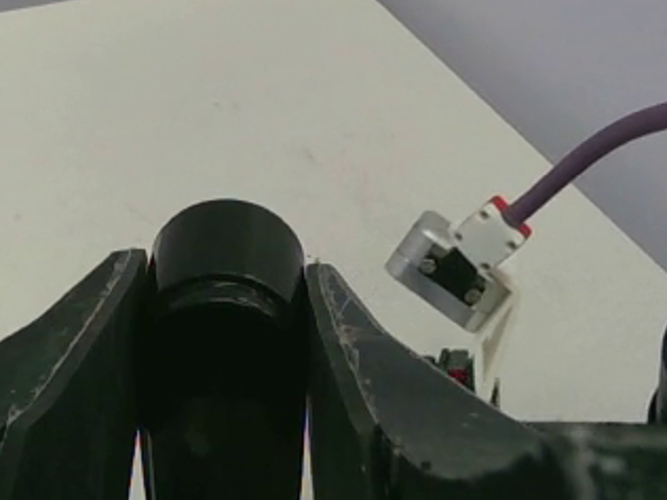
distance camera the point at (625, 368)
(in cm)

I'd say 67.4 cm.

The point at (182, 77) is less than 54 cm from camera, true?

no

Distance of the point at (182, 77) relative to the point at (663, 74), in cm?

Around 42.4 cm.

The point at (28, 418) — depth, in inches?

Looks like 3.0 in.

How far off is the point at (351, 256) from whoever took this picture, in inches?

Maybe 25.4 in.

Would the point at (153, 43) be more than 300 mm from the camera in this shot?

yes

